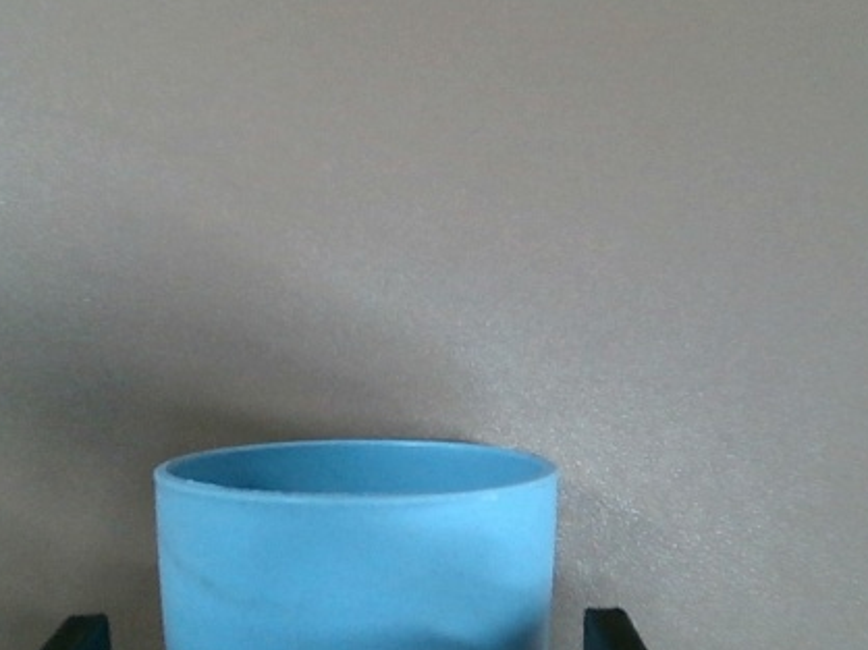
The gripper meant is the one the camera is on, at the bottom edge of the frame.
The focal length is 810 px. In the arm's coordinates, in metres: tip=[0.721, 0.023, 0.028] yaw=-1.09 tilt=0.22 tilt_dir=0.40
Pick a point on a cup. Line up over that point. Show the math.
Cup: at (354, 586)
Spot straight below the gripper: (351, 638)
Error right in the image ≈ 0.003 m
Error up in the image ≈ 0.018 m
Image right, in the arm's axes = (cos(yaw), sin(yaw)) = (cos(-1.09), sin(-1.09)) = (0.462, -0.887)
Image up, in the arm's axes = (-sin(yaw), cos(yaw)) = (0.887, 0.462)
Move = error right × image right + error up × image up = 0.003 × (0.462, -0.887) + 0.018 × (0.887, 0.462) = (0.017, 0.006) m
Target = tip + move = (0.721, 0.023) + (0.017, 0.006) = (0.738, 0.029) m
Length of the move = √(0.017² + 0.006²) = 0.018 m
Already lined up (within 0.02 m)? 0.018 < 0.02, so yes
